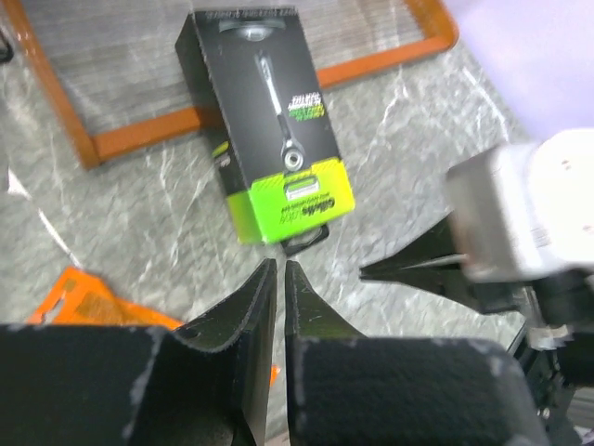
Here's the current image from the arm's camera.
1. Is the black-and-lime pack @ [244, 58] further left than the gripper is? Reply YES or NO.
YES
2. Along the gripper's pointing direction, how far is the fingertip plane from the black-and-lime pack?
approx. 7.8 inches
